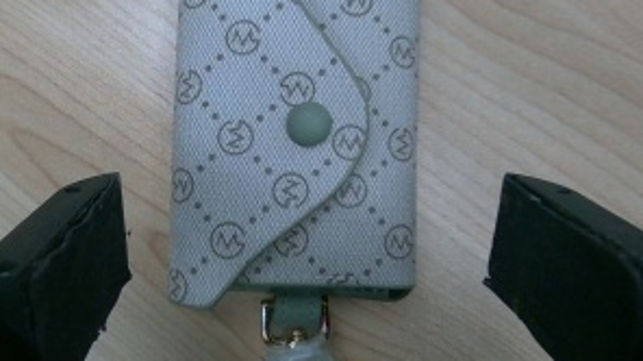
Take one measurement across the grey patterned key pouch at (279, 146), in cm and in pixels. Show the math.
True size ~ 6.1 cm
Endpoints: (175, 144), (414, 150)
Size in pixels = sqrt((414 - 175)**2 + (150 - 144)**2) = 239 px
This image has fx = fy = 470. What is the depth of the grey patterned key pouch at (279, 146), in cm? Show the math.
Distance = focal length * true size / size in pixels = 470 * 6.1 / 239 = 12.0 cm
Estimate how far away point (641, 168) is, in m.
0.14
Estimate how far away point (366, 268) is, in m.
0.12
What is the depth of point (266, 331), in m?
0.13
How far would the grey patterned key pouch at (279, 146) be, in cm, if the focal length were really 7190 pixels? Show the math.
Distance = focal length * true size / size in pixels = 7190 * 6.1 / 239 = 183.5 cm
